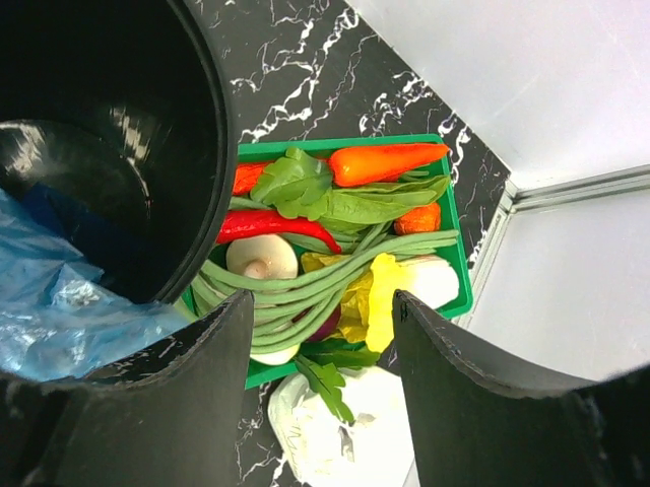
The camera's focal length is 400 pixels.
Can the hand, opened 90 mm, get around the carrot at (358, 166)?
Yes.
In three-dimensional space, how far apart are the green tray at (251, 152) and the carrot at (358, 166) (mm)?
122 mm.
